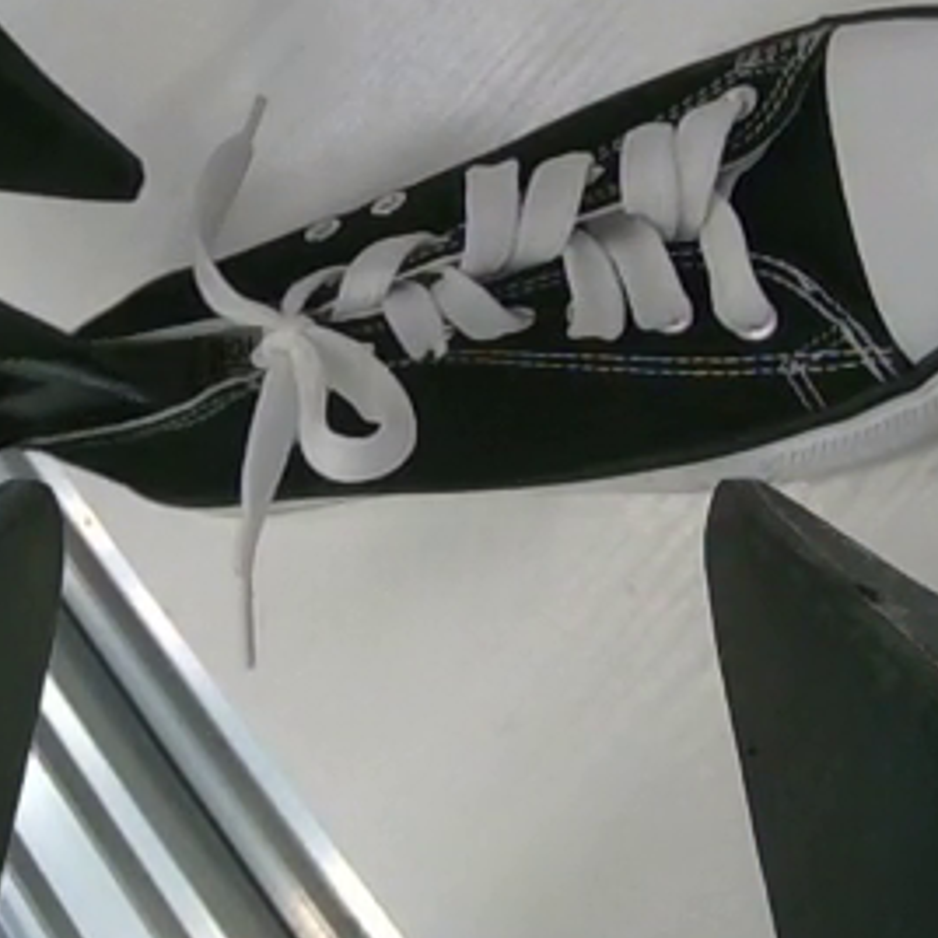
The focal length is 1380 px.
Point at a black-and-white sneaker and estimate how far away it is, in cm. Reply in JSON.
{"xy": [792, 250], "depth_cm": 26.4}
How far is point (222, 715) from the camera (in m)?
0.363
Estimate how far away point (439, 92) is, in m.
0.353
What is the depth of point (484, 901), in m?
0.323
